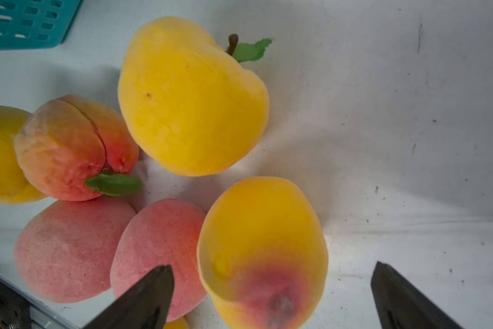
Which of the teal basket at 29,2 and the wrinkled pink-orange peach at 72,139 has the smaller distance to the fingertips?
A: the wrinkled pink-orange peach
B: the teal basket
A
